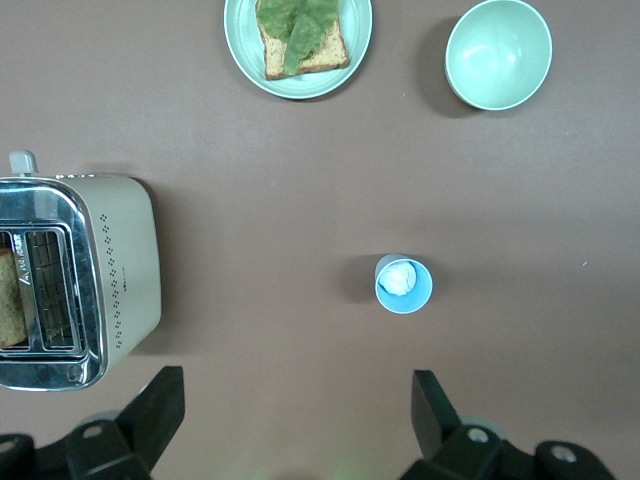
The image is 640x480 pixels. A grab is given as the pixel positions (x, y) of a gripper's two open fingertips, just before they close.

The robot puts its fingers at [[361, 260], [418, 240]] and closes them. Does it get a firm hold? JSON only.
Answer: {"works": false, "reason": "slips"}

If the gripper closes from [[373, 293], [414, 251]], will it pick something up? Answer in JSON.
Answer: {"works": true}

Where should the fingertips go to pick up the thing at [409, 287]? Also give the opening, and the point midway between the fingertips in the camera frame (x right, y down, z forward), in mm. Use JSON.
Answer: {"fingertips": [[373, 295], [425, 263]], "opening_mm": 90, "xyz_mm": [112, 52, 572]}

